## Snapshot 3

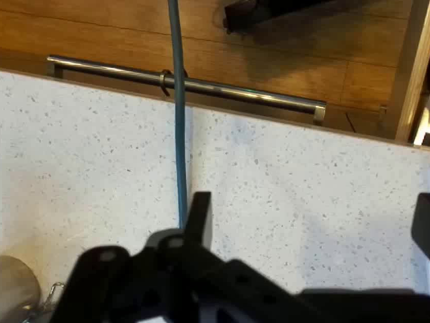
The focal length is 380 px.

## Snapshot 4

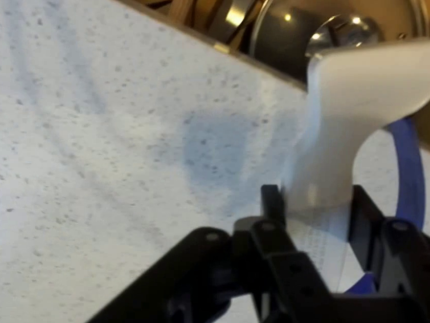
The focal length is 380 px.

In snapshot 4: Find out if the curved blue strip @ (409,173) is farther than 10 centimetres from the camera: Yes
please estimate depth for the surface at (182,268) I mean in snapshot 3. 10.5 centimetres
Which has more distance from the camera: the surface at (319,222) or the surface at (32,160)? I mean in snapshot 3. The surface at (32,160)
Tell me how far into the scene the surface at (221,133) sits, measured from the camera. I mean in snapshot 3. 34.1 centimetres
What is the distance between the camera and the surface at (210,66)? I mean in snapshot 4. 21.4 centimetres
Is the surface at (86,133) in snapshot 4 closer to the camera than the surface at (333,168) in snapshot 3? Yes
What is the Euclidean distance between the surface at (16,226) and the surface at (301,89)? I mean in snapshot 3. 80.7 centimetres
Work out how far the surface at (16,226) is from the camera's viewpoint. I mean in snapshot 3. 43.1 centimetres
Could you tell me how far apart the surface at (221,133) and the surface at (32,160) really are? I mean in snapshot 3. 20.7 centimetres
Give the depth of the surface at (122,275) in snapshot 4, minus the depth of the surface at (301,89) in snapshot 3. -75.5 centimetres
